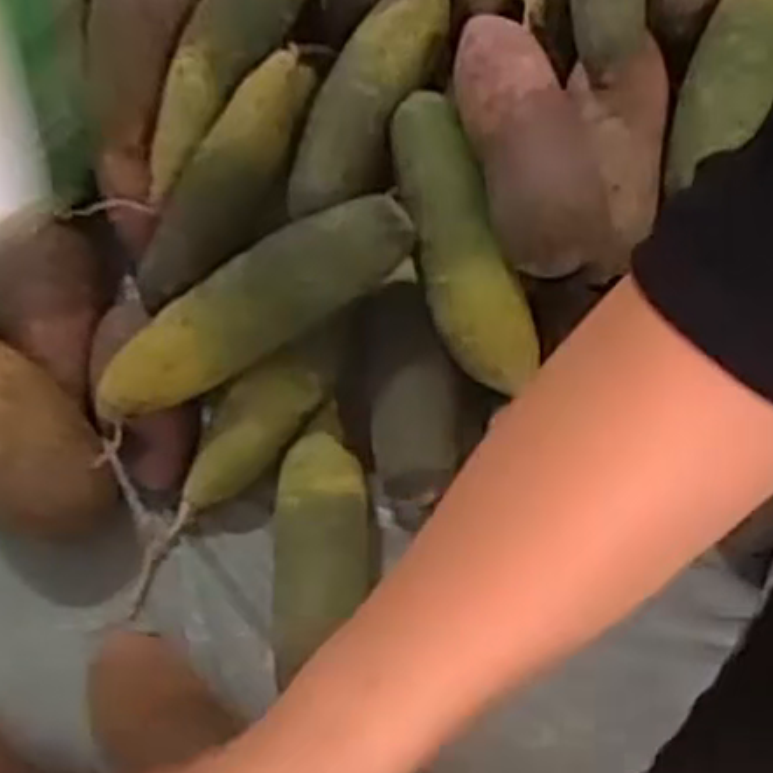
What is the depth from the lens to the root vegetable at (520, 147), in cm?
69.3
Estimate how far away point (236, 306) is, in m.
0.676
